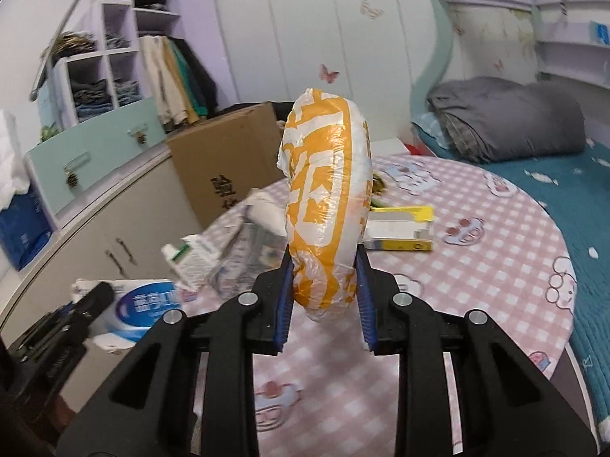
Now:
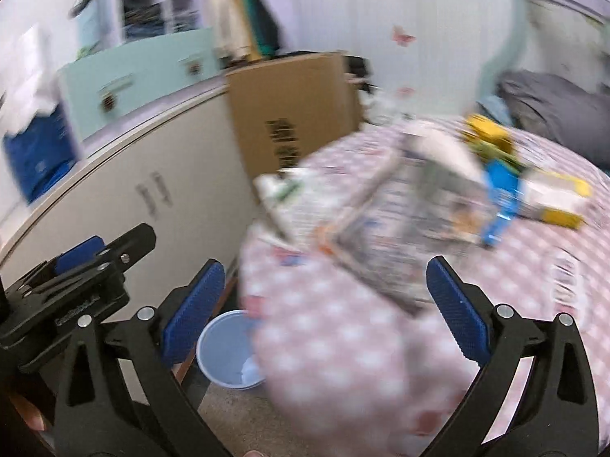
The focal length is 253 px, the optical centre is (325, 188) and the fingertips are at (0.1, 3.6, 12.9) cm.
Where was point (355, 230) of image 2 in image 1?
[215, 276]
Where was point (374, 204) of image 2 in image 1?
[228, 257]
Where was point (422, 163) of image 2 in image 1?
[253, 226]
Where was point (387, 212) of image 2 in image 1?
[233, 263]
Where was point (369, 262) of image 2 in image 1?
[222, 296]
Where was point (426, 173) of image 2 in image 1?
[255, 232]
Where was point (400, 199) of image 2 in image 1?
[242, 253]
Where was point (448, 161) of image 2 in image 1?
[264, 223]
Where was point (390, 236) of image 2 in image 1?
[233, 279]
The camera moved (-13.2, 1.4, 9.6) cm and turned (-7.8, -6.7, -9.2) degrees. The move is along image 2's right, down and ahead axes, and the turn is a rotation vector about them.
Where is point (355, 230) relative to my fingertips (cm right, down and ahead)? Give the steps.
Match in image 1: (215, 276)
Lens distortion: too large to triangulate
Estimated depth ~ 20.1 cm
Right of the camera = (x - centre x) * depth / focal length = (355 - 325) * 20.1 / 253 = 2.4 cm
Down from the camera = (y - centre y) * depth / focal length = (230 - 188) * 20.1 / 253 = 3.3 cm
Offset = (right, down, depth) - fingertips = (2.4, 3.3, 20.1) - (0.1, 3.6, 12.9) = (2.3, -0.3, 7.2) cm
Between the fingers? no
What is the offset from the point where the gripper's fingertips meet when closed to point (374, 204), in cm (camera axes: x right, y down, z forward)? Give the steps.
Match in image 1: (228, 257)
Lens distortion: too large to triangulate
Estimated depth ~ 20.8 cm
Right of the camera = (x - centre x) * depth / focal length = (374 - 325) * 20.8 / 253 = 4.0 cm
Down from the camera = (y - centre y) * depth / focal length = (204 - 188) * 20.8 / 253 = 1.3 cm
Offset = (right, down, depth) - fingertips = (4.0, 1.3, 20.8) - (0.1, 3.6, 12.9) = (3.9, -2.3, 7.9) cm
Between the fingers? no
